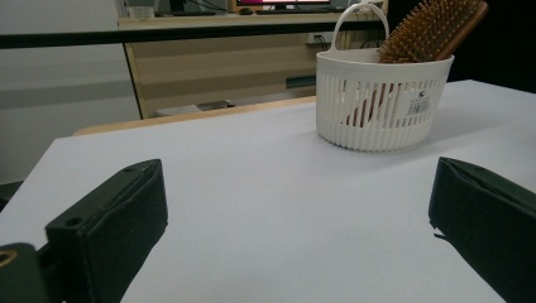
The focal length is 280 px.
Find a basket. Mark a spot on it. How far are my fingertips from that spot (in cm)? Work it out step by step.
Where the fingertips would meet: pixel (291, 169), depth ≈ 11.4 cm
Basket: pixel (378, 97), depth ≈ 28.5 cm
Ahead = object depth − fingertip depth = 28.5 − 11.4 = 17.1 cm
Right of the fingertips ≈ 10.5 cm
Down from the fingertips ≈ -6.4 cm
Total distance = √(ahead² + right² + down²) = √(17.1² + 10.5² + (-6.4)²) = 21.1 cm
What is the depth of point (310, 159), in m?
0.31
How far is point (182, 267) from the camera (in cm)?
18.3
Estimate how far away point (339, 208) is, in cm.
23.3
